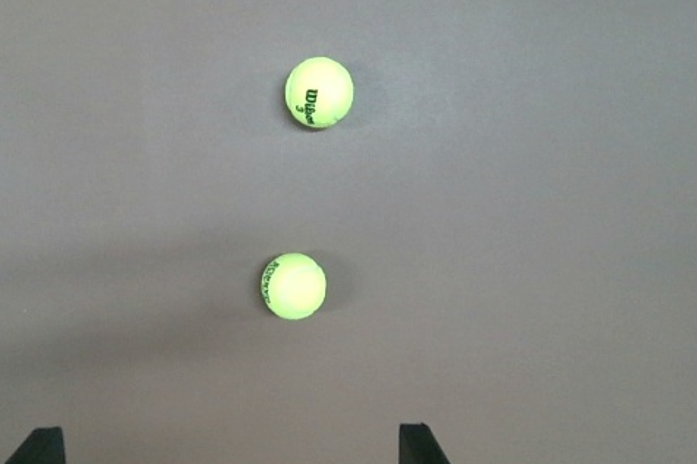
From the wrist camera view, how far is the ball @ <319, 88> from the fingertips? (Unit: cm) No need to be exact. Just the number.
42
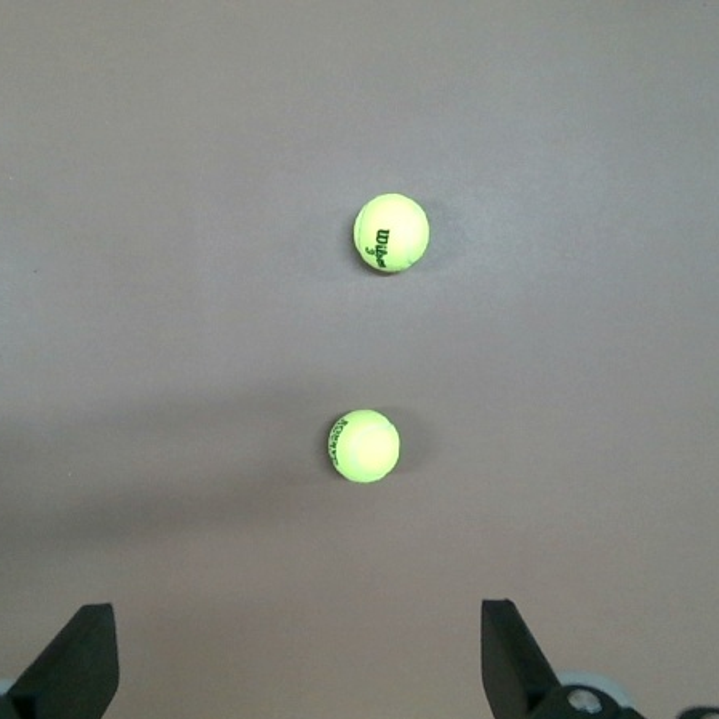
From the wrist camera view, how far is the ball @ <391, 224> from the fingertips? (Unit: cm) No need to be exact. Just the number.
42
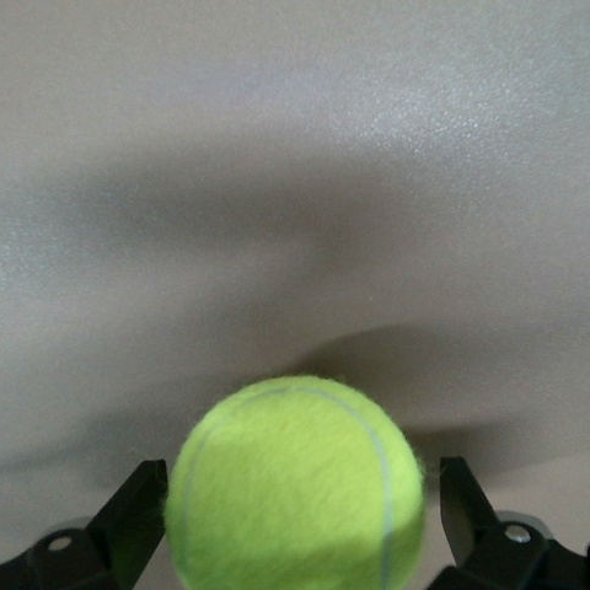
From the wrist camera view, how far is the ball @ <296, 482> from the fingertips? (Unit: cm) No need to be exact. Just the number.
5
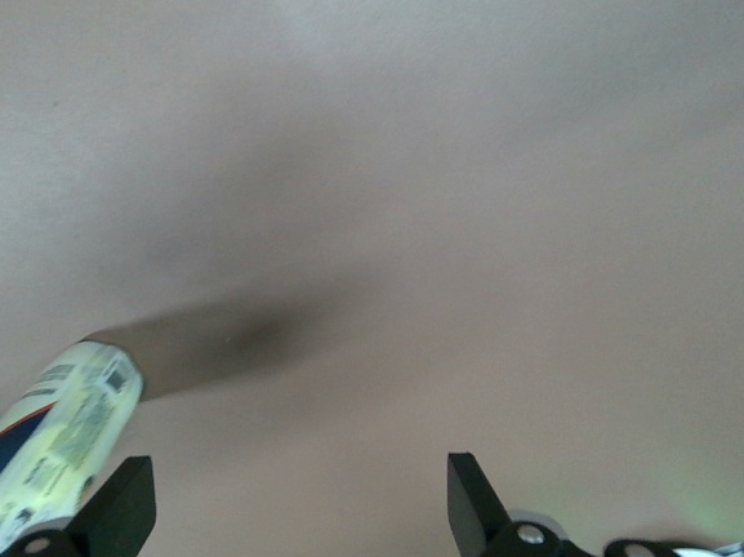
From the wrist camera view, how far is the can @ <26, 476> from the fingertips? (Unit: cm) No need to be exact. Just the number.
21
